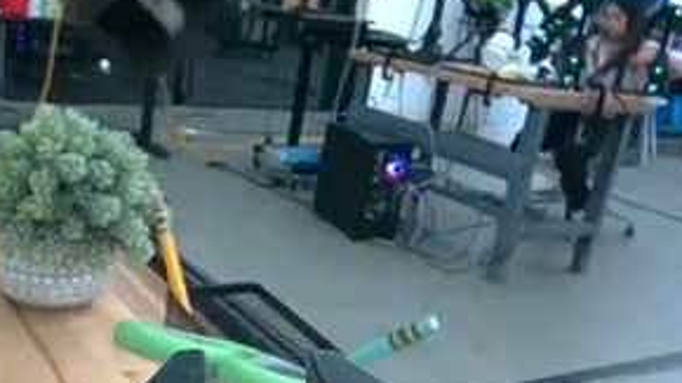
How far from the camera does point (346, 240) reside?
3617 millimetres

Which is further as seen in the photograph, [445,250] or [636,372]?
[445,250]

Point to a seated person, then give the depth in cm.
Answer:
(610, 43), 349.9 cm

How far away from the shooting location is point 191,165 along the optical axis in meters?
4.470

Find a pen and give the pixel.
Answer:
(389, 341)

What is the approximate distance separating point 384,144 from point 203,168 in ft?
4.661

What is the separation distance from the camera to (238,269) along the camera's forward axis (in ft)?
9.940

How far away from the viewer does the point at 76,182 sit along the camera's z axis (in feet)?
1.647

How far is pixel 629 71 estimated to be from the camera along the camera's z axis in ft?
11.645

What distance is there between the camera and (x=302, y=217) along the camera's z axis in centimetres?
383.7

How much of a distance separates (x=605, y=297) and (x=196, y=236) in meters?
1.786

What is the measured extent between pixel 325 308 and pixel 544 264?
141.6cm

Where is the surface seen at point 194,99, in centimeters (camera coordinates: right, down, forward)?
(-99.7, -61.8, 511.9)

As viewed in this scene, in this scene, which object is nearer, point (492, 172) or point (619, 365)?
point (619, 365)

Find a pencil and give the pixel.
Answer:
(172, 269)

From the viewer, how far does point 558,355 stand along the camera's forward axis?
279.5 cm

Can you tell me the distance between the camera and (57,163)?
500 millimetres

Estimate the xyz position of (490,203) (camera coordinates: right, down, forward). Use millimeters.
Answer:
(649, 59, 3612)

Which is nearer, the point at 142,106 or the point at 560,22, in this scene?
the point at 560,22

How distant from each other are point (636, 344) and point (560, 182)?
98.3 centimetres
